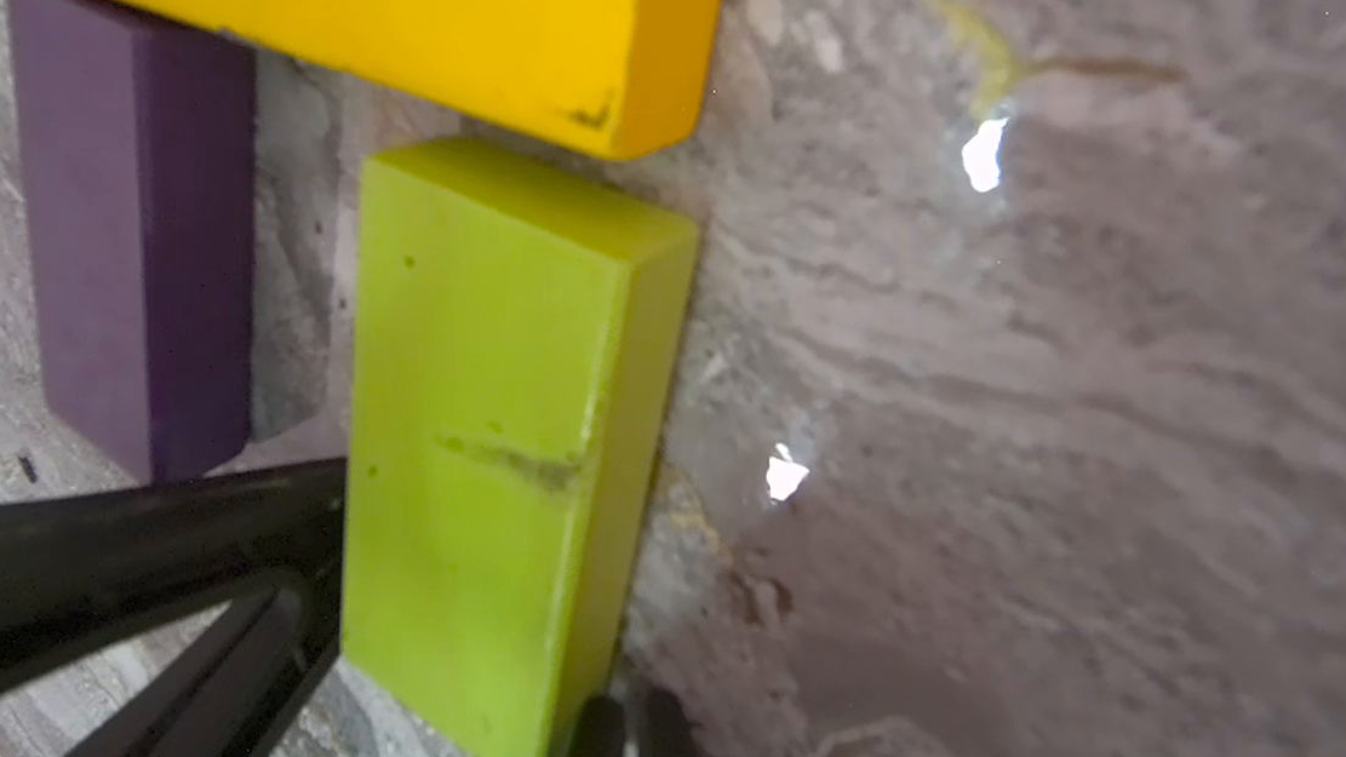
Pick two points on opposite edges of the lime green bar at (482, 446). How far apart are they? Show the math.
Physical size ≈ 6.1 cm
Edges: (428, 721), (539, 164)
Size in pixels = √((539 − 428)² + (721 − 164)²) = 568 px
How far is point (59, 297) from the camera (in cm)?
11.2
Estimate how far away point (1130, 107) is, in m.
0.058
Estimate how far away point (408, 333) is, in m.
0.080
